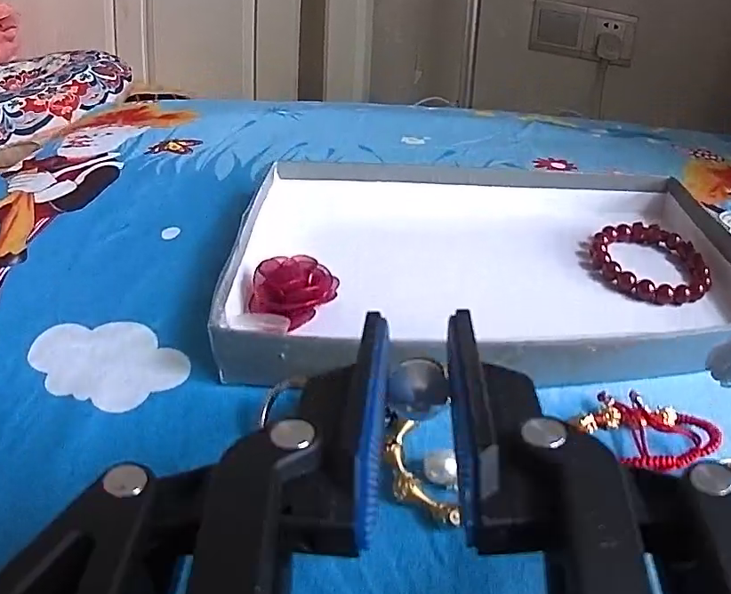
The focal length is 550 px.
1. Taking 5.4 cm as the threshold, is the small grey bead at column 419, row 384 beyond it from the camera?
yes
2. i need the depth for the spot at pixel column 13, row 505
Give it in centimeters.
17.5
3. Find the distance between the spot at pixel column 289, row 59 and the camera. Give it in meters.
0.866
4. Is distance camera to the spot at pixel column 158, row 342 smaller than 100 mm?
no
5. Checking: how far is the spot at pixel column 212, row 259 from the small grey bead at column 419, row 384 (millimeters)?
222
